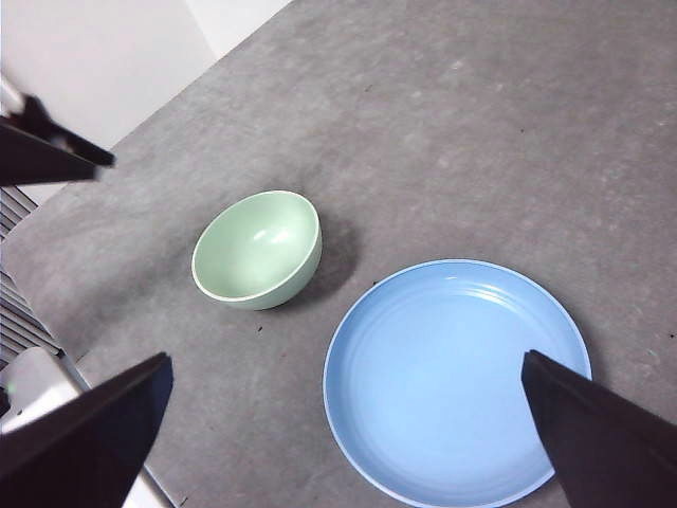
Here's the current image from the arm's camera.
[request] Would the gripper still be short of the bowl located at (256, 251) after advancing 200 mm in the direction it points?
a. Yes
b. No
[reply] a.
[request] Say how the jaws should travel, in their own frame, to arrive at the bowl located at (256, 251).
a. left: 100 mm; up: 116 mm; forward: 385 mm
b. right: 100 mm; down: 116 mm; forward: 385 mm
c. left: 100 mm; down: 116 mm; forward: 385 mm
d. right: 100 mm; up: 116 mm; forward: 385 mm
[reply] c.
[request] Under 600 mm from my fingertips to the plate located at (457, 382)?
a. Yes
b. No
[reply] a.
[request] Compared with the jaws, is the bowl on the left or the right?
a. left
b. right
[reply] a.
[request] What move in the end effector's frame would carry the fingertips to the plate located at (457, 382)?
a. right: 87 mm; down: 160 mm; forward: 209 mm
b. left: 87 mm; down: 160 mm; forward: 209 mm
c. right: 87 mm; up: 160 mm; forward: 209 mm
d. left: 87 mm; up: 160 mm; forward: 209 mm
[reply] a.
